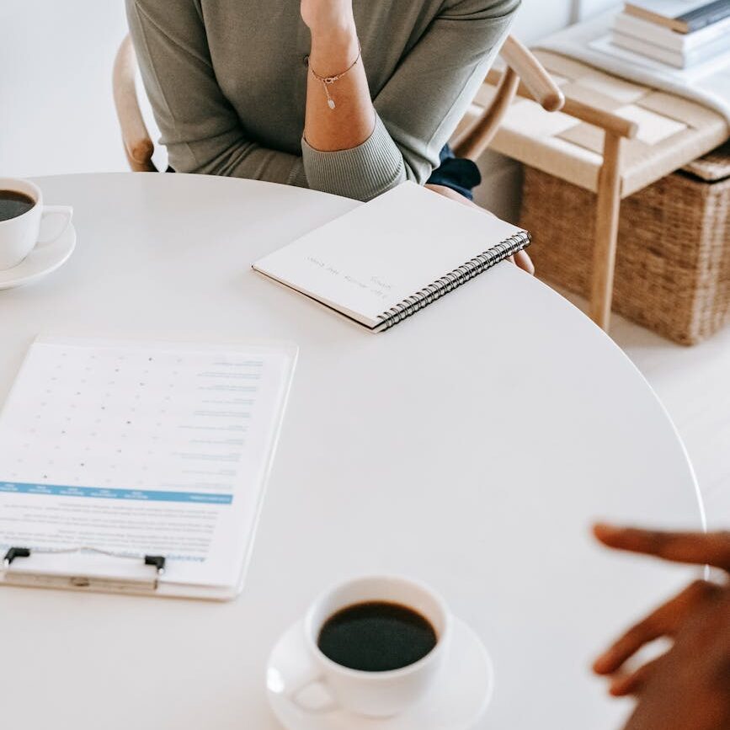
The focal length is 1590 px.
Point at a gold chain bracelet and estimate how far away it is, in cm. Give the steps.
Pixel: (333, 78)
Edge pixels: (323, 87), (361, 46)
Size in pixels = √((361 − 323)² + (87 − 46)²) = 56 px
Actual size ≈ 5.3 cm
Depth = focal length × actual size / size in pixels = 1590 × 5.3 / 56 = 150.5 cm
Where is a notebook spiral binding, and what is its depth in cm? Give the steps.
Pixel: (452, 279)
Edge pixels: (375, 328), (528, 234)
Size in pixels = √((528 − 375)² + (328 − 234)²) = 180 px
Actual size ≈ 14.9 cm
Depth = focal length × actual size / size in pixels = 1590 × 14.9 / 180 = 131.6 cm
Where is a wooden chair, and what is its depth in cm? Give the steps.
Pixel: (462, 140)
Edge pixels: (119, 113), (560, 93)
Size in pixels = √((560 − 119)² + (113 − 93)²) = 441 px
Actual size ≈ 49.9 cm
Depth = focal length × actual size / size in pixels = 1590 × 49.9 / 441 = 179.9 cm
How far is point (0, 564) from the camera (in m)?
1.11
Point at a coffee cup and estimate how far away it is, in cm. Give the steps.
Pixel: (373, 647)
Edge pixels: (294, 702), (440, 598)
Size in pixels = √((440 − 294)² + (702 − 598)²) = 179 px
Actual size ≈ 11.3 cm
Depth = focal length × actual size / size in pixels = 1590 × 11.3 / 179 = 100.4 cm
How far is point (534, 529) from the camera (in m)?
1.12
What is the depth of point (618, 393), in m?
1.22
